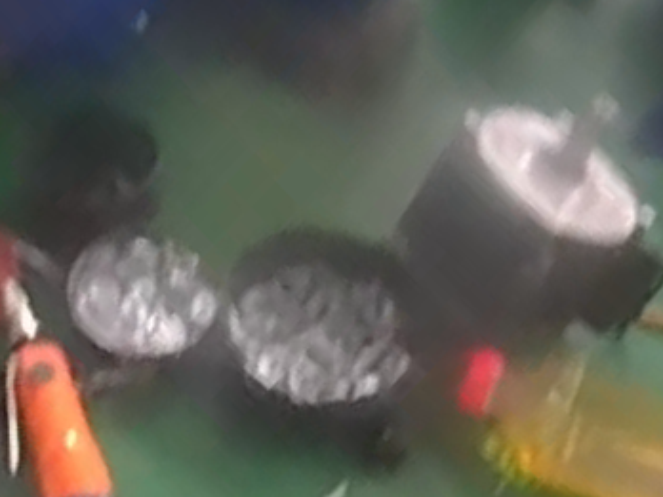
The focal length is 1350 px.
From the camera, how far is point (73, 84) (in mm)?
1045

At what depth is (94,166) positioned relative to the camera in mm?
997

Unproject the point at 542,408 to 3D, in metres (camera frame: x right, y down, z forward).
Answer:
(0.138, 0.105, 0.882)

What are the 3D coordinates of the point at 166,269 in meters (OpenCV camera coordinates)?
(-0.117, 0.015, 0.958)

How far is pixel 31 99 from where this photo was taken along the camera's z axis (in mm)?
1039

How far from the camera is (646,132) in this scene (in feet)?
3.63

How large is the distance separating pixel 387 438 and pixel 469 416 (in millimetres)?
56

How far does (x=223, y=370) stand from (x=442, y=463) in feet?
0.52

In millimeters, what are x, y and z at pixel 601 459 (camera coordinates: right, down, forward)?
(178, 139, 885)

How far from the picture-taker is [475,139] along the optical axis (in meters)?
0.90

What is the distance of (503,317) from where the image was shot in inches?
34.20

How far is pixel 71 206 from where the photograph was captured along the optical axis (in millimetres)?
979

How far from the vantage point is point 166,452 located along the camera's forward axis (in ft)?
2.91

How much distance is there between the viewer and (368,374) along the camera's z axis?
0.90 m
